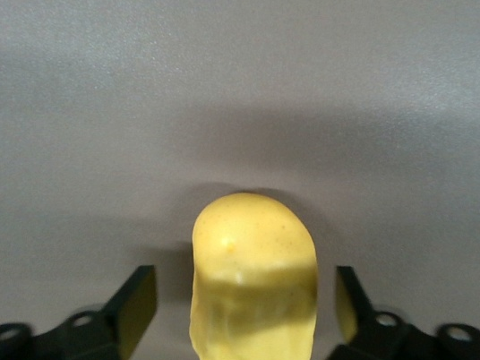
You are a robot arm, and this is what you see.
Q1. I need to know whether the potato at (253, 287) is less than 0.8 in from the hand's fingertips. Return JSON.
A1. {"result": false}

